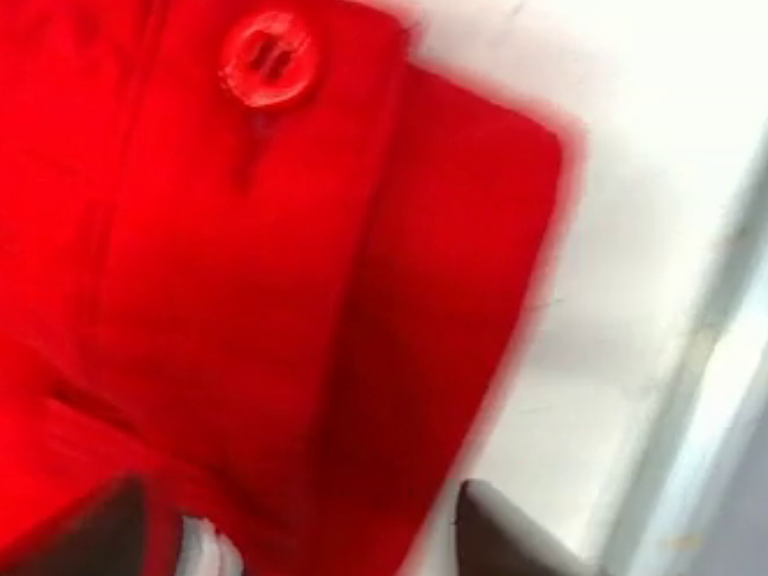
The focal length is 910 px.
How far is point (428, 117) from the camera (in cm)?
16.5
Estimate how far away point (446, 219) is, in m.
0.170
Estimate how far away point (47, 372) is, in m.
0.184
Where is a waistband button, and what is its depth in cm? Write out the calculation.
Location: (267, 59)
Endpoints: (233, 96), (305, 24)
Apparent size = √((305 - 233)² + (96 - 24)²) = 102 px
Real size ≈ 1.8 cm
Depth = focal length · real size / apparent size = 910 · 1.8 / 102 = 16.1 cm
